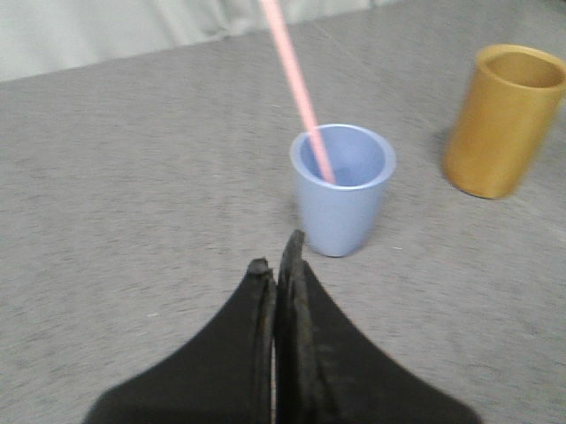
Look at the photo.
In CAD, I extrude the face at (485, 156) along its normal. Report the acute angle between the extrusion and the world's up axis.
about 90 deg
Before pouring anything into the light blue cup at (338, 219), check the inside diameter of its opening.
about 0.07m
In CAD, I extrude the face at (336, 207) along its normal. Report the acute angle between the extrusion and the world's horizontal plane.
about 7 deg
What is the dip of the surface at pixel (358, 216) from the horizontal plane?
about 82 deg
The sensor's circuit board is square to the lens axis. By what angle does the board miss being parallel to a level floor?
about 41 deg
